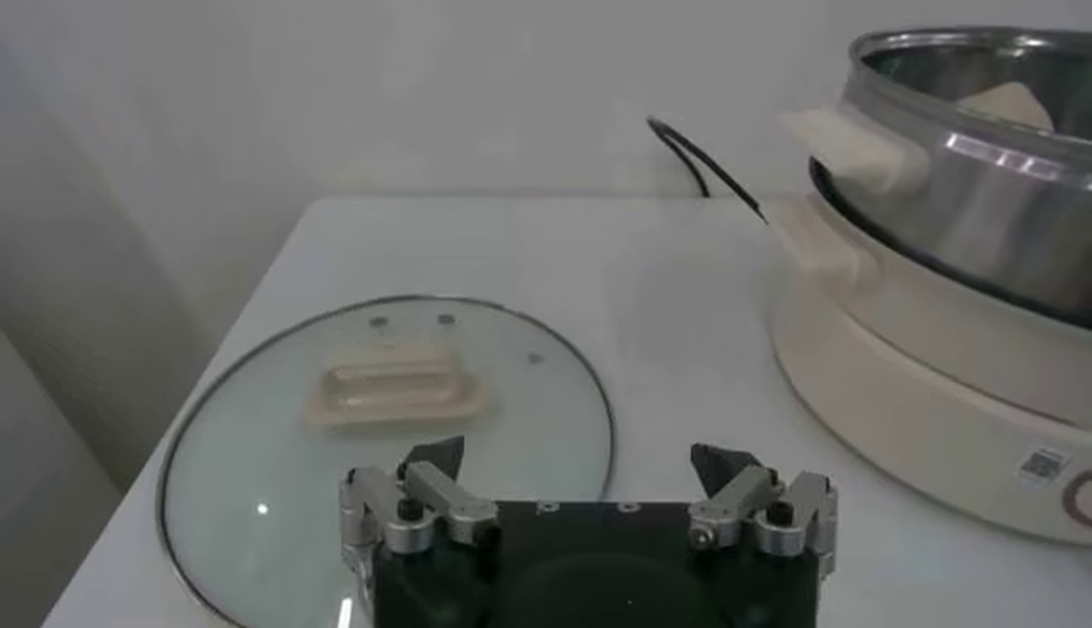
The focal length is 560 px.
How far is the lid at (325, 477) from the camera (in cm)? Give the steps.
Actual size: about 28.2 cm
Edge pixels: (173, 561), (570, 344)
Apparent size = sqrt((570 - 173)^2 + (561 - 344)^2) = 452 px
Depth = focal length * actual size / apparent size = 560 * 28.2 / 452 = 34.9 cm
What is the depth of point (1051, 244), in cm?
25.1
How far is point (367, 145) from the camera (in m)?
0.60
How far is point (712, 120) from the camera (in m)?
0.61
